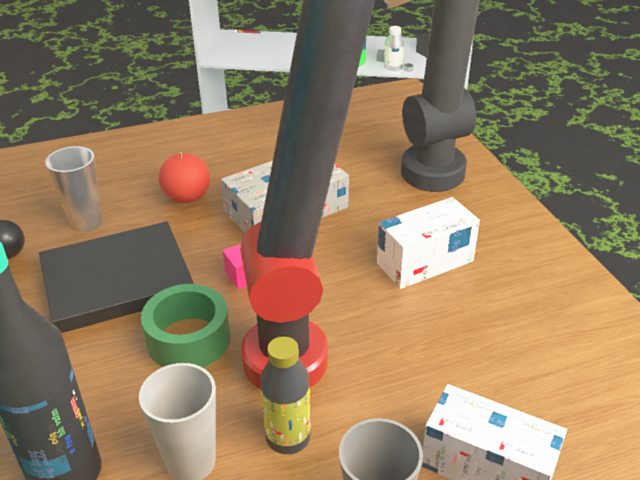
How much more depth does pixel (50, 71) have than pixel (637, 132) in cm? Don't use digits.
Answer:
Forty-six centimetres.
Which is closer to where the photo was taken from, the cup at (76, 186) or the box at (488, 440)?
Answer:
The box.
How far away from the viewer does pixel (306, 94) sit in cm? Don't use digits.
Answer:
Sixty-seven centimetres.
